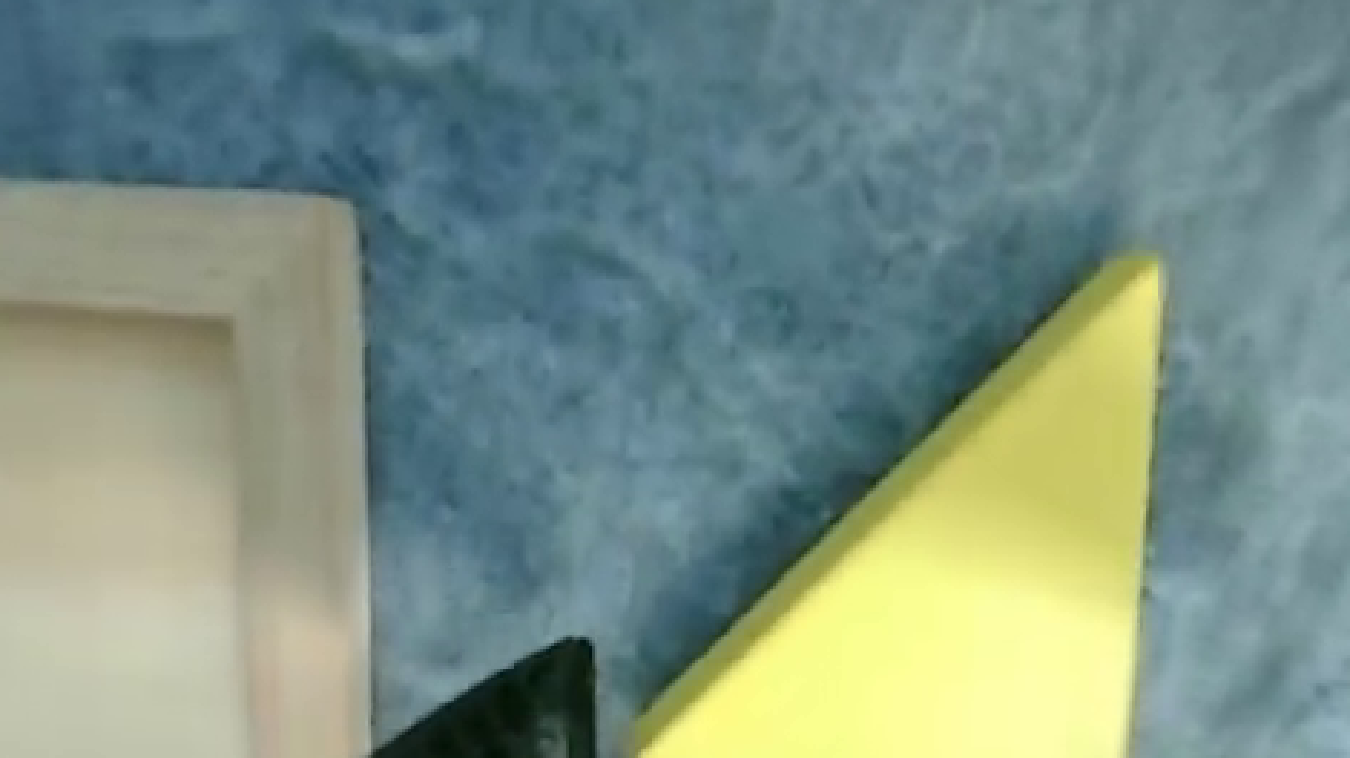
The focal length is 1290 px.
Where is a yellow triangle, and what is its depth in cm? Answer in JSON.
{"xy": [952, 713], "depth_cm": 12.7}
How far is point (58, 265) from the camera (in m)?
0.114
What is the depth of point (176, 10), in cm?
11.5
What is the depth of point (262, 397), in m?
0.119
